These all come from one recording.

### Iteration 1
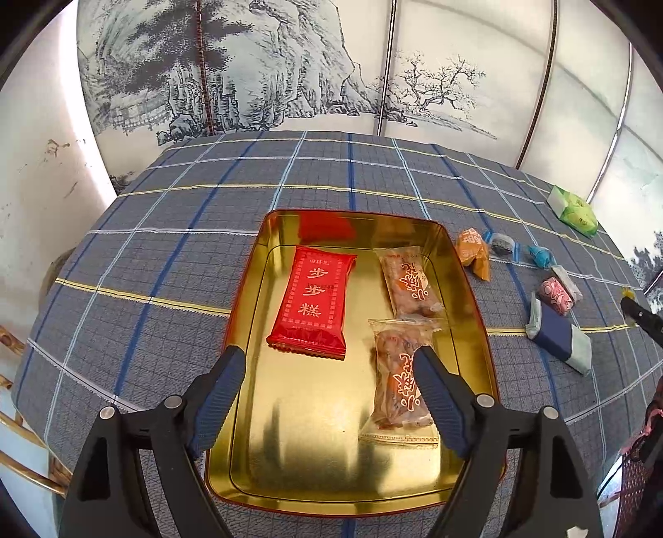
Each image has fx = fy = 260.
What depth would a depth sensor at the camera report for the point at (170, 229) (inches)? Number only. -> 11.4

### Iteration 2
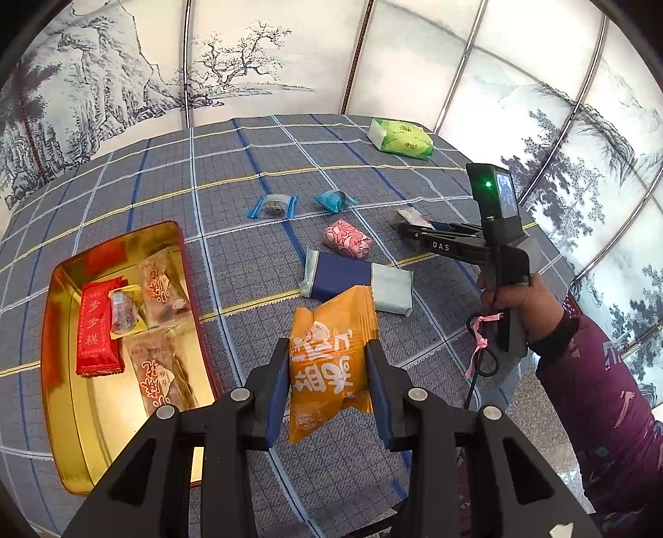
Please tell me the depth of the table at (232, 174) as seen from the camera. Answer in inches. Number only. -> 14.1
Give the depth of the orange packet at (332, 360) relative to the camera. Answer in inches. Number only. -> 4.0
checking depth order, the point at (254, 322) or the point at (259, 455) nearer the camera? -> point at (259, 455)

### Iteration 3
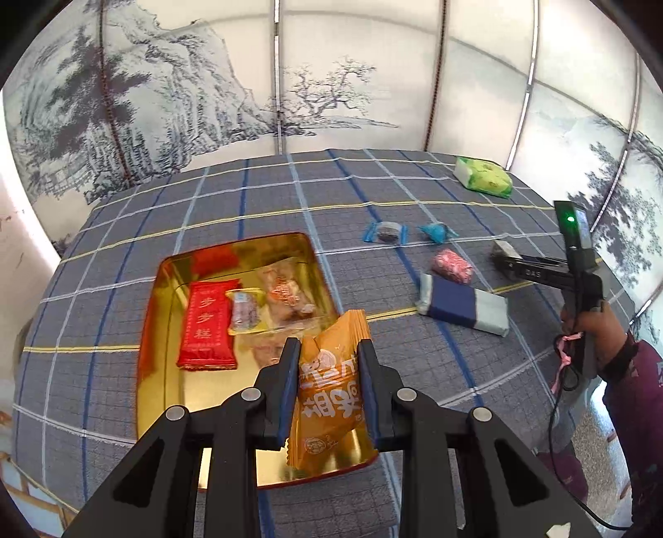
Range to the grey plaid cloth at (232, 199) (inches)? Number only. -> 16.9
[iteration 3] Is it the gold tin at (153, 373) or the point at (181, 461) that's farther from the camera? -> gold tin at (153, 373)
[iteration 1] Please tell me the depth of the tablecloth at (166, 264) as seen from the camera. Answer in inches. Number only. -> 9.8
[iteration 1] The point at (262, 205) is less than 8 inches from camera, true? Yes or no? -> no
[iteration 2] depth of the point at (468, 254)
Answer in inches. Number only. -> 8.8
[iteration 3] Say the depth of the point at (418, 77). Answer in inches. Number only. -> 22.4
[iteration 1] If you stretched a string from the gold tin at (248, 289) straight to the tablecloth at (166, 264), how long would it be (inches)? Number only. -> 5.5
